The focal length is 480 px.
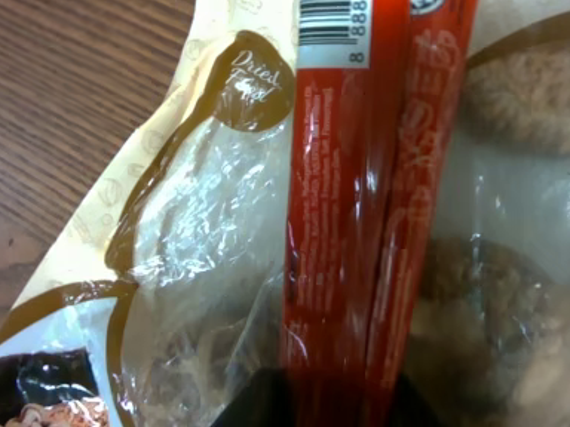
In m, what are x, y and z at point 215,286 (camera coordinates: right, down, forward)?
(-0.015, 0.017, 0.110)

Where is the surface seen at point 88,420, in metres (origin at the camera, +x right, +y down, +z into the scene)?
(-0.045, 0.048, 0.115)

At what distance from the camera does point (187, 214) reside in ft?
0.374

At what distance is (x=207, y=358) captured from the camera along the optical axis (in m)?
0.108

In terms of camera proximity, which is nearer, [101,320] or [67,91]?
[101,320]

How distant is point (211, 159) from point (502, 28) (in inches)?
2.67

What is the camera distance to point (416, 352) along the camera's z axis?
0.095 meters

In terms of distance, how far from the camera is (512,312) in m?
0.088

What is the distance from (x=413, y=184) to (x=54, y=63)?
4.64 inches

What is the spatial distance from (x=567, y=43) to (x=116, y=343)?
11.4 cm

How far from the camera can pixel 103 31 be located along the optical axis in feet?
0.452

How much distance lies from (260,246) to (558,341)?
0.063 meters

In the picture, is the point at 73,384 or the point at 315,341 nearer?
the point at 315,341

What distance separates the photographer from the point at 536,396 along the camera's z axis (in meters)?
0.086

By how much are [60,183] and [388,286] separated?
4.44 inches

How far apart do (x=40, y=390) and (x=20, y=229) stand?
0.062 meters

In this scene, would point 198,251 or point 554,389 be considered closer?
point 554,389

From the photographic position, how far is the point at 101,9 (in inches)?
5.39

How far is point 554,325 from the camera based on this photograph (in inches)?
3.36

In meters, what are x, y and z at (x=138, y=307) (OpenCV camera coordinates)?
(-0.033, 0.022, 0.116)

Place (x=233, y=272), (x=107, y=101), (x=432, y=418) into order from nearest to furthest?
(x=432, y=418)
(x=233, y=272)
(x=107, y=101)

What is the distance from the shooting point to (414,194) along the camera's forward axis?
74 mm

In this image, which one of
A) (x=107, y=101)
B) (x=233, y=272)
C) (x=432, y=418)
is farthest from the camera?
(x=107, y=101)
